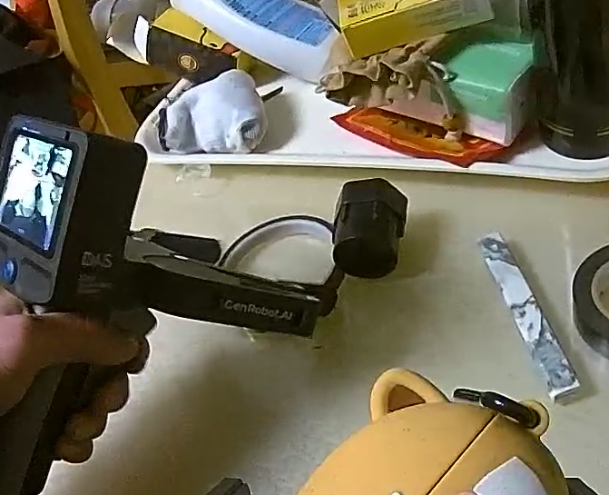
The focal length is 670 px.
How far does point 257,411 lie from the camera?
360 millimetres

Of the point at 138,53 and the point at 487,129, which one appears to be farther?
the point at 138,53

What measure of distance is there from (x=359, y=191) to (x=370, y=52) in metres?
0.10

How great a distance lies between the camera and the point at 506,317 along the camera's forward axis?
35.1 cm

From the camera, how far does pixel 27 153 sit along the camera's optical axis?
0.28 meters

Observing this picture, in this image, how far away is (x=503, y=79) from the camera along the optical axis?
405 millimetres

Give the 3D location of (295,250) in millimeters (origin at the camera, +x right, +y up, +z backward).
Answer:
(-6, -2, -440)

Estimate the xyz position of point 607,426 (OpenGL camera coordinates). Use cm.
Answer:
(14.1, -8.2, -28.8)

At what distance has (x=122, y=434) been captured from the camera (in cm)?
38.1

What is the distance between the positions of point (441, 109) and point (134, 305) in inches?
9.69

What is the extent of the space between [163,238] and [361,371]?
14.8 cm

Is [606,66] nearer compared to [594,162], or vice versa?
[606,66]

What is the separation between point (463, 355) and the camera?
34.3cm

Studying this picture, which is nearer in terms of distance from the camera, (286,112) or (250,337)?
(250,337)

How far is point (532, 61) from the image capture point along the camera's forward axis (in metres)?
0.41

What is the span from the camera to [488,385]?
1.069 ft

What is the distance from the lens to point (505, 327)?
347 millimetres

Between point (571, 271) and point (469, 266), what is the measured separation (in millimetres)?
59

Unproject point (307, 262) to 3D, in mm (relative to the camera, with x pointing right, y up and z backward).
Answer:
(2, -10, -427)

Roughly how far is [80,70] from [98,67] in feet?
0.09

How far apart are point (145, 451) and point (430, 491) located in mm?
294

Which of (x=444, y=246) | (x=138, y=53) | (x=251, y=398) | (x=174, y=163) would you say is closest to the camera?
(x=251, y=398)

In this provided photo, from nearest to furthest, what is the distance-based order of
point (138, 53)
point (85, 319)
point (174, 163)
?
1. point (85, 319)
2. point (174, 163)
3. point (138, 53)
